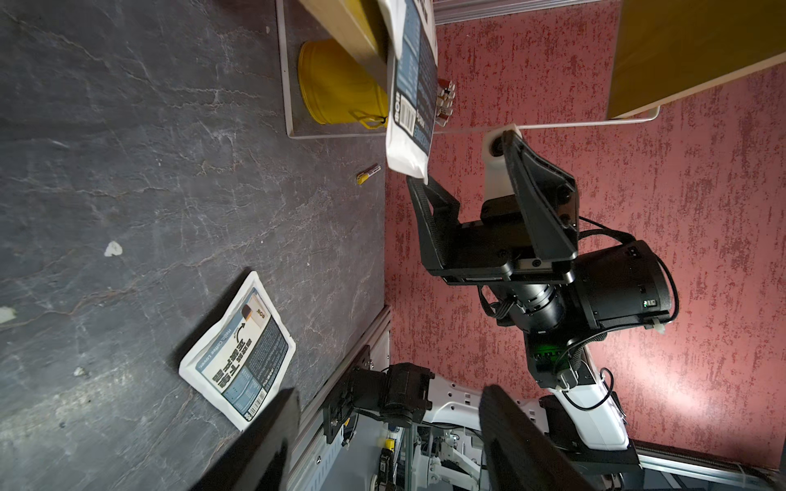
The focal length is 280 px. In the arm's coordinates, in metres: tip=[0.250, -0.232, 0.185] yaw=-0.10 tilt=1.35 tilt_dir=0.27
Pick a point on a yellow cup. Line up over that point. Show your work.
Yellow cup: pixel (342, 94)
Where the gripper would land: (44, 343)
Offset right in the image ≈ 0.238 m
Offset up in the image ≈ 0.191 m
Image right, in the arm's axes = (cos(yaw), sin(yaw)) = (cos(-0.10), sin(-0.10)) = (0.995, -0.100)
Image up, in the arm's axes = (-sin(yaw), cos(yaw)) = (0.100, 0.995)
Move = offset right × image right + offset up × image up = 0.238 × (0.995, -0.100) + 0.191 × (0.100, 0.995) = (0.256, 0.166) m
New position = tip + move = (0.250, -0.232) + (0.256, 0.166) = (0.506, -0.066) m
Distance to move = √(0.256² + 0.166²) = 0.305 m
Lined up already (within 0.02 m)? 0.305 ≥ 0.02, so no
